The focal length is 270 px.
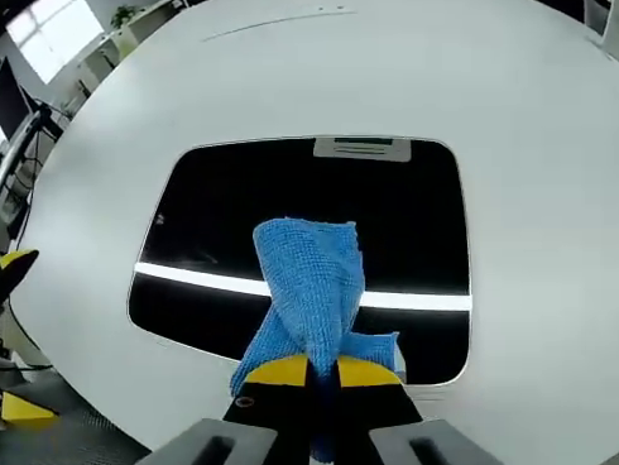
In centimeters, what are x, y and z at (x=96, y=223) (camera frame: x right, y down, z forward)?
(-23.1, -1.2, 22.1)

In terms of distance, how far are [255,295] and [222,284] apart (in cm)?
2.4

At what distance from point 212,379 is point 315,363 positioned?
0.083 metres

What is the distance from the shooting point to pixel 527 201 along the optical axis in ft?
0.475

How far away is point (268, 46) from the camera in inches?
11.74

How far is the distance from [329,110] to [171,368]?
23.4cm

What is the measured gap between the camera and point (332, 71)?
0.784 ft

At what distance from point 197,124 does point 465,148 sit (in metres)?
0.250

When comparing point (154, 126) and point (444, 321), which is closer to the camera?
point (444, 321)

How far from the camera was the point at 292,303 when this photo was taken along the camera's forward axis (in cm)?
11.2

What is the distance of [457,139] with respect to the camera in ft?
0.577

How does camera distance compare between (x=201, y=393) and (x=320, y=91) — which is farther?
(x=320, y=91)

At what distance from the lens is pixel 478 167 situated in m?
0.163

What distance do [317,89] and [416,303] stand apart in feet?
0.678

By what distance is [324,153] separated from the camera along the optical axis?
0.608ft

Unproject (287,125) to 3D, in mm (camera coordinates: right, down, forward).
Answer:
(-18, -90, 211)

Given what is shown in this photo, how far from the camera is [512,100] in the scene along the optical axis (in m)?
0.187

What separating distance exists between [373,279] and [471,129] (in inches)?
6.05

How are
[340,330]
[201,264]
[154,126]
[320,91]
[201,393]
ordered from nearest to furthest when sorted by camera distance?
[340,330], [201,393], [201,264], [320,91], [154,126]

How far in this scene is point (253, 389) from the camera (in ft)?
0.245

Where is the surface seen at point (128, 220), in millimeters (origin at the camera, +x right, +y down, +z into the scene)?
(-171, -12, 209)

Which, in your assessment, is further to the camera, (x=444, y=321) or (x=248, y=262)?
(x=248, y=262)

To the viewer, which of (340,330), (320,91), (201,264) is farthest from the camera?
(320,91)
